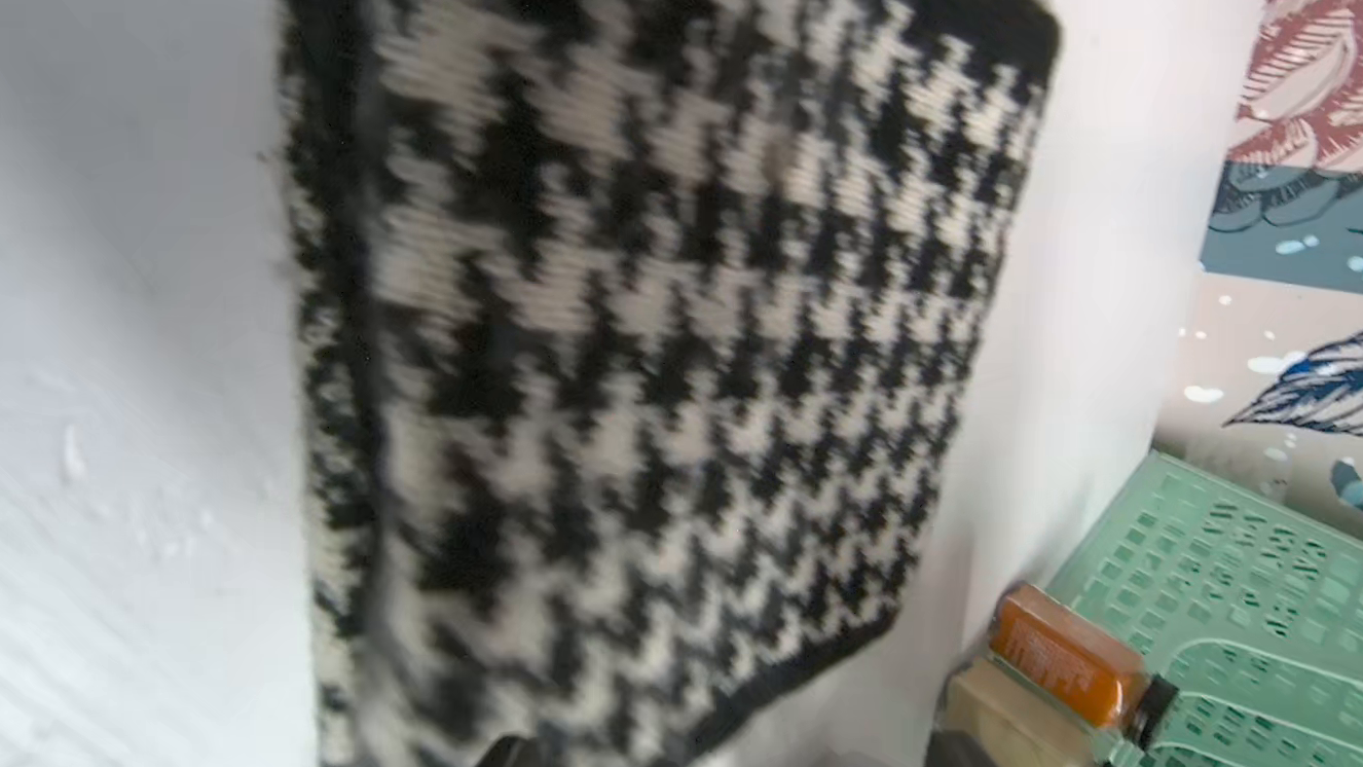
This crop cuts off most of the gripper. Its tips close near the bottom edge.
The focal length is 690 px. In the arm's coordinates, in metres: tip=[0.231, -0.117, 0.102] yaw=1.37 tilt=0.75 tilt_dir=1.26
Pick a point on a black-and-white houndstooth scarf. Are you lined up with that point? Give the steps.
Black-and-white houndstooth scarf: at (663, 67)
Going straight down, the gripper lands at: (579, 582)
Gap right in the picture ≈ 0.030 m
Gap up in the picture ≈ 0.075 m
Picture right, in the arm's axes = (cos(yaw), sin(yaw)) = (cos(1.37), sin(1.37)) = (0.199, 0.980)
Picture up, in the arm's axes = (-sin(yaw), cos(yaw)) = (-0.980, 0.199)
Move = gap right · picture right + gap up · picture up = 0.030 · (0.199, 0.980) + 0.075 · (-0.980, 0.199) = (-0.068, 0.044) m
Target = tip + move = (0.231, -0.117) + (-0.068, 0.044) = (0.163, -0.073) m
Distance to move = √((-0.068)² + 0.044²) = 0.081 m
Lined up (within 0.02 m)? 0.081 ≥ 0.02, so no
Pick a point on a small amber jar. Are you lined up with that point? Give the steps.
Small amber jar: at (1068, 654)
Going straight down, the gripper lands at: (579, 582)
Gap right in the picture ≈ 0.309 m
Gap up in the picture ≈ -0.279 m
Picture right, in the arm's axes = (cos(yaw), sin(yaw)) = (cos(1.37), sin(1.37)) = (0.199, 0.980)
Picture up, in the arm's axes = (-sin(yaw), cos(yaw)) = (-0.980, 0.199)
Move = gap right · picture right + gap up · picture up = 0.309 · (0.199, 0.980) + (-0.279) · (-0.980, 0.199) = (0.335, 0.247) m
Target = tip + move = (0.231, -0.117) + (0.335, 0.247) = (0.566, 0.130) m
Distance to move = √(0.335² + 0.247²) = 0.416 m
Lined up (within 0.02 m)? 0.416 ≥ 0.02, so no
